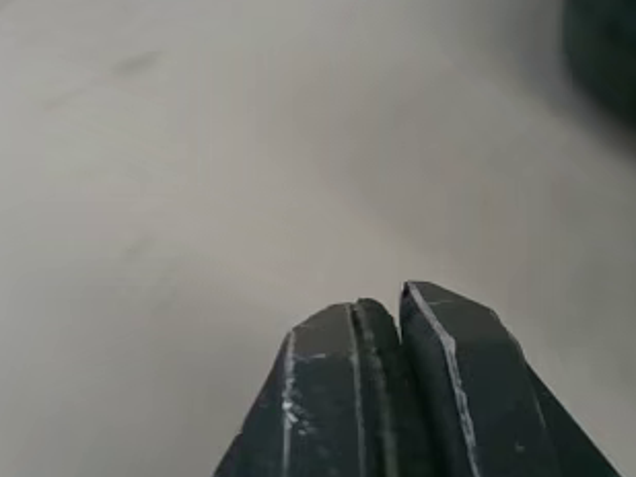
Question: distance from camera to the point at (x=583, y=114)? (in centimeters) No need to be exact.
Answer: 17 centimetres

Question: Nearer to camera: the point at (x=486, y=453), or the point at (x=3, y=29)?
Answer: the point at (x=486, y=453)

Question: What's the z-distance of the point at (x=573, y=120) from the camera? (in centimeters) No need to be exact.
Answer: 17 centimetres

Question: The point at (x=554, y=66) is how far from the camera? (in centimeters) No need to be exact.
Answer: 18 centimetres

Question: Could you tell me how far apart the point at (x=486, y=453) and the point at (x=550, y=397) really are? (in centimeters) No need to be exact.
Answer: 1 centimetre

Question: Find the distance between the point at (x=3, y=29) and the point at (x=554, y=66). (in centimeters) No need to be exact.
Answer: 14 centimetres

Question: Compute the depth of the point at (x=534, y=459) in camera coordinates. (in centimeters) No need to be exact.
Answer: 6 centimetres

Question: Need depth of the point at (x=550, y=397) from the camera. (in centimeters) No need to be exact.
Answer: 7 centimetres

